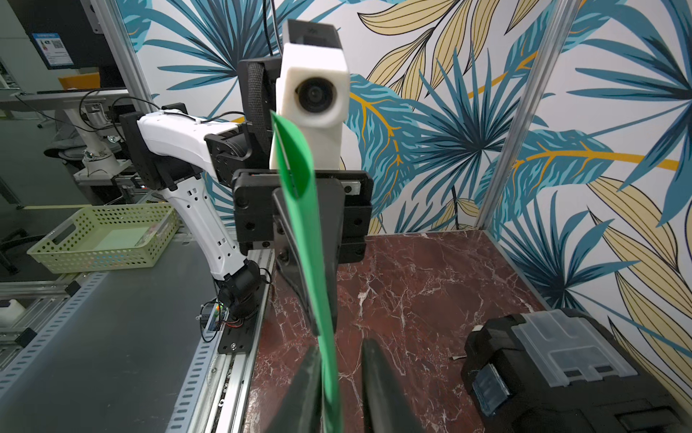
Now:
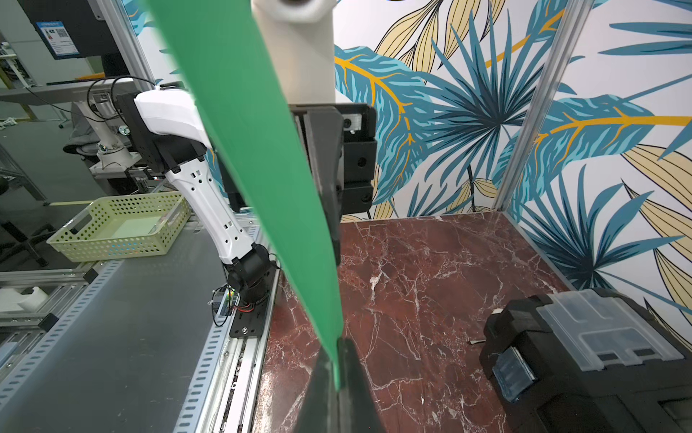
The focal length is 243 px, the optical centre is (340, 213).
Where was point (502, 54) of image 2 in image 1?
[482, 87]
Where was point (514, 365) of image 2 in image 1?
[491, 381]
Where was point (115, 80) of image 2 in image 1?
[109, 93]
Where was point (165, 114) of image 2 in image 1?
[170, 139]
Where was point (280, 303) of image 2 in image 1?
[269, 318]
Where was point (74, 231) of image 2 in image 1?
[56, 241]
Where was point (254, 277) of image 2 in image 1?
[245, 293]
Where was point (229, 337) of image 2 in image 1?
[217, 353]
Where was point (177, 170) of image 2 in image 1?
[174, 188]
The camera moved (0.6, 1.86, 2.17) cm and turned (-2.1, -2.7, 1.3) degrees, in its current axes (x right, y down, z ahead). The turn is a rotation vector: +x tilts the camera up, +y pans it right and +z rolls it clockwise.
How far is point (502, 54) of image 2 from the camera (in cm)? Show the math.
In image 1: (482, 87)
Lens distortion: small, but non-square pixels can throw off triangulation
Depth by eye: about 59.0 cm
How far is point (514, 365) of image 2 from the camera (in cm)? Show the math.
In image 1: (491, 381)
Lens distortion: small, but non-square pixels can throw off triangulation
Depth by eye: about 35.0 cm
